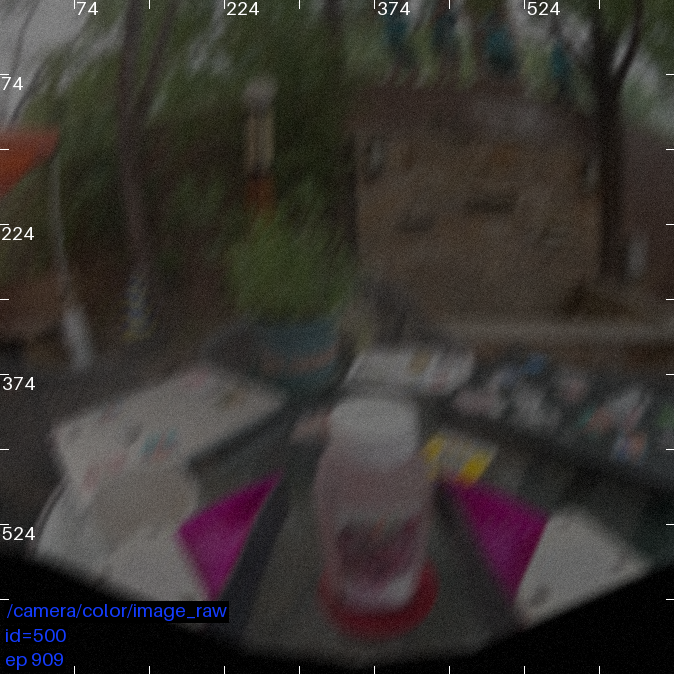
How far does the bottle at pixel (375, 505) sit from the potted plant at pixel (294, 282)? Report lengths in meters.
0.4 meters
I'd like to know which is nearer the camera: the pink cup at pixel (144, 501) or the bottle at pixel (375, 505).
the bottle
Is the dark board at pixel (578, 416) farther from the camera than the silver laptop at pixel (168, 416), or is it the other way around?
the silver laptop
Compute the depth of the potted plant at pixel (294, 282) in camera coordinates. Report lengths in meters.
0.5 meters
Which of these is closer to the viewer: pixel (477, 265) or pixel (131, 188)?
pixel (131, 188)
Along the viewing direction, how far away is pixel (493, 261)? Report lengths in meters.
3.2 meters
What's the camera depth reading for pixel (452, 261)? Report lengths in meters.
3.2 meters
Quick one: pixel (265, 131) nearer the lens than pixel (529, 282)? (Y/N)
Y
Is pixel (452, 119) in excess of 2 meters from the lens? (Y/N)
Y
